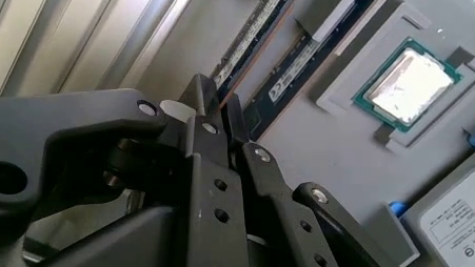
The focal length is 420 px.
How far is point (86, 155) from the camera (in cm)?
10.0
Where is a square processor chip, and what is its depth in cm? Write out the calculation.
Location: (412, 79)
Endpoints: (378, 117), (434, 58)
Size in pixels = sqrt((434 - 378)^2 + (117 - 58)^2) = 81 px
Real size ≈ 3.6 cm
Distance from the camera = focal length * real size / size in pixels = 420 * 3.6 / 81 = 18.7 cm
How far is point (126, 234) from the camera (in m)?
0.076
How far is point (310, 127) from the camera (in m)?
0.216
